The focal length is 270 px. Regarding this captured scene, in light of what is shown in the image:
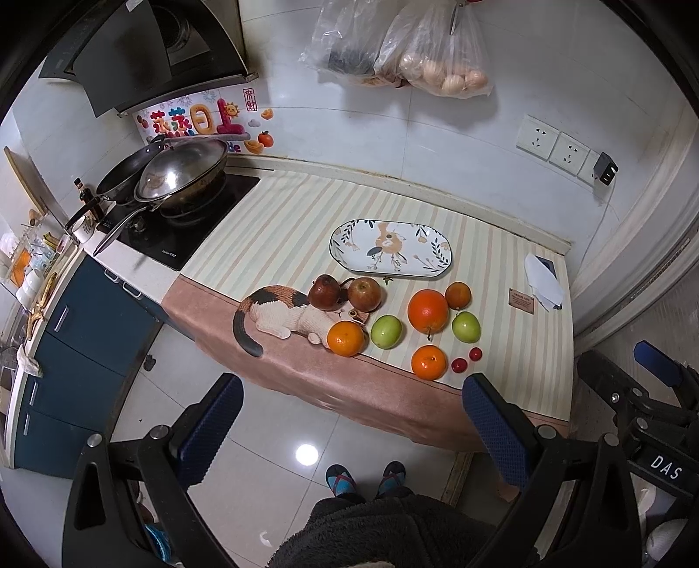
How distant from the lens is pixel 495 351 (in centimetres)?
47.7

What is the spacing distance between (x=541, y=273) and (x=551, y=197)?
0.678 feet

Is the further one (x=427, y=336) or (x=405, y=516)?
(x=427, y=336)

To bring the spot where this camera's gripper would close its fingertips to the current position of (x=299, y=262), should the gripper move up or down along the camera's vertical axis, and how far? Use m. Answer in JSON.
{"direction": "up", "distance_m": 0.110}

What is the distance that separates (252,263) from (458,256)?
1.596ft

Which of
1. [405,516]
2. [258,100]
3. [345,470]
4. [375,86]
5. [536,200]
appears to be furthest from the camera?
[345,470]

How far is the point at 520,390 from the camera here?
0.431 metres

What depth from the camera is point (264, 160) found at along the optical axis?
77.7 cm

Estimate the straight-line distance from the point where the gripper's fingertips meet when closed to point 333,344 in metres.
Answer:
0.329

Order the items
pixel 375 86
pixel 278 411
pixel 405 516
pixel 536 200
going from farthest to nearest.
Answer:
pixel 278 411, pixel 536 200, pixel 375 86, pixel 405 516

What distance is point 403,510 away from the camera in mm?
294

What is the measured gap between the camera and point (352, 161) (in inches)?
27.38

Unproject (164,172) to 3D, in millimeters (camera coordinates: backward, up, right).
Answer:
(-530, 330, -497)

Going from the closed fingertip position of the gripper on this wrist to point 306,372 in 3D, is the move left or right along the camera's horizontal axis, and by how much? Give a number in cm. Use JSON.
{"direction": "left", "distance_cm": 8.1}

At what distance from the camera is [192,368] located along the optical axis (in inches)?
47.98

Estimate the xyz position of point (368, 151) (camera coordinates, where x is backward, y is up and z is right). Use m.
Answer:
(-0.651, 0.390, 0.045)

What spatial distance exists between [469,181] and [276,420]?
3.910 ft

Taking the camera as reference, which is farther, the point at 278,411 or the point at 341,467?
the point at 278,411

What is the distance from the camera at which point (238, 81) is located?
46.2 cm

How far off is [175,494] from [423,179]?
0.756 metres

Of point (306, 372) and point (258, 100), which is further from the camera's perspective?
point (258, 100)

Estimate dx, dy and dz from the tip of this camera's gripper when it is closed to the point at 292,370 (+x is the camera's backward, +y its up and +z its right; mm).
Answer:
(-336, -100, -106)

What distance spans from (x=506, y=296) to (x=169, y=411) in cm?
154.7

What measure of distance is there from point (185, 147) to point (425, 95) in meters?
0.649

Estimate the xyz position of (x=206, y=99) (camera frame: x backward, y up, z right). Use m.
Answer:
(-0.610, 0.650, -0.478)

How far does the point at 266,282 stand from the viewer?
566 millimetres

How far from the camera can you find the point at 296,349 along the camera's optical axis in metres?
0.487
